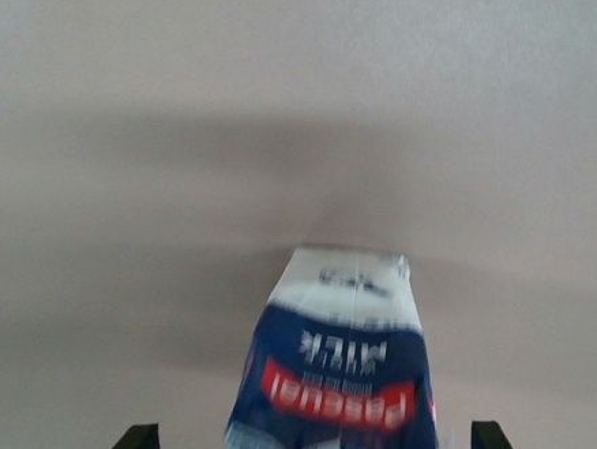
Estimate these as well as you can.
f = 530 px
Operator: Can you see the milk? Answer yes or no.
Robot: Yes.
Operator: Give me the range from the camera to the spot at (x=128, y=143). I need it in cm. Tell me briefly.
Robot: Estimated at 33.1 cm.
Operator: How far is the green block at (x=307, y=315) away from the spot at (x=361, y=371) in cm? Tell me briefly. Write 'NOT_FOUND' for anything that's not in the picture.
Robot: NOT_FOUND
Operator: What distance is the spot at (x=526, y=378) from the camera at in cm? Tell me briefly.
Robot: Roughly 33.8 cm from the viewpoint.
